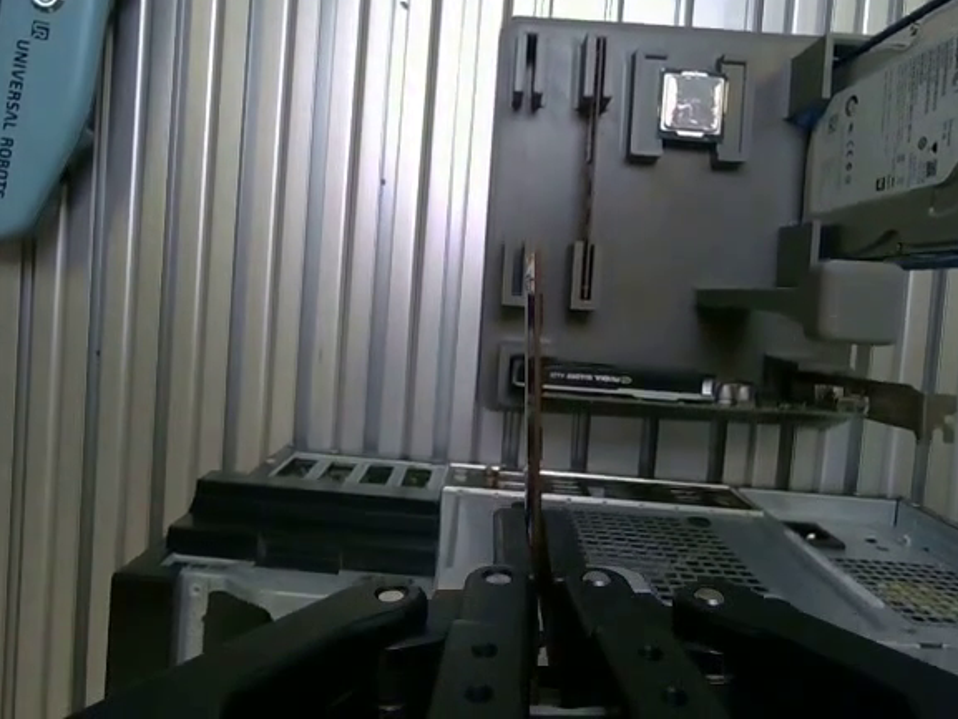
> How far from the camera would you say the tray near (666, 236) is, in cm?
Approx. 35.9 cm
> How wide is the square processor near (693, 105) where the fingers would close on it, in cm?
Approx. 3.4 cm
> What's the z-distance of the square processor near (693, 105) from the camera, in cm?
Approx. 34.4 cm
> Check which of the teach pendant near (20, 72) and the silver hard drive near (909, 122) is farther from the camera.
The teach pendant
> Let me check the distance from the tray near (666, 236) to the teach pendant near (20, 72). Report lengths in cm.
Approx. 33.9 cm
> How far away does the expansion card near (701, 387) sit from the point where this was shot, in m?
Approx. 0.292 m
